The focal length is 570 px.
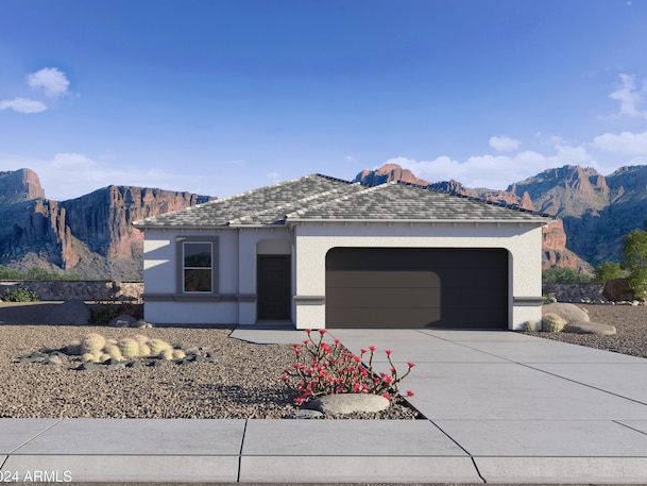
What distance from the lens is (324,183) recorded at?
2213 cm

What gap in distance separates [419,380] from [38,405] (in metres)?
5.06

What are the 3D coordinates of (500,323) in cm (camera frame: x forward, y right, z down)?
(1641, 509, 232)

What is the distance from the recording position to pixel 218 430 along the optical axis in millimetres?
5680

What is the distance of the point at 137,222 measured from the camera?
17.4 meters

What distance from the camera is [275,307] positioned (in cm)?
1864

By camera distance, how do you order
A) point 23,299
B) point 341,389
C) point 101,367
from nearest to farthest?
point 341,389 → point 101,367 → point 23,299

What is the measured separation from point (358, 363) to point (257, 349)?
4.96m

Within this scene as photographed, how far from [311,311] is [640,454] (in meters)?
11.2

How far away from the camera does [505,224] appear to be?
1598 centimetres

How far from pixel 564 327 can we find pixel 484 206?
4.06m

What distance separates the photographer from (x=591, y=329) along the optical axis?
15.4 meters

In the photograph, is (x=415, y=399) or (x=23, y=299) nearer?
(x=415, y=399)

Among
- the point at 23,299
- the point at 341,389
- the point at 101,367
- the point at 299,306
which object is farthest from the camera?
the point at 23,299

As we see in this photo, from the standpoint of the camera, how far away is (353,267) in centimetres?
1629

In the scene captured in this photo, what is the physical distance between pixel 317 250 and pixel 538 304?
639 centimetres

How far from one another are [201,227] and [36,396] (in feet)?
33.6

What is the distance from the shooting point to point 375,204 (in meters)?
16.8

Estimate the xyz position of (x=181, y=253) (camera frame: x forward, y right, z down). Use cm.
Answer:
(1738, -431, 32)

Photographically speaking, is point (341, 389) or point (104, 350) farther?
point (104, 350)

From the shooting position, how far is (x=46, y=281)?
3235 cm

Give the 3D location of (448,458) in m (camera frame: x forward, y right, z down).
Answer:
(4.88, 1.07, 1.84)

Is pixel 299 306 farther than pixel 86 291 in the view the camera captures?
No
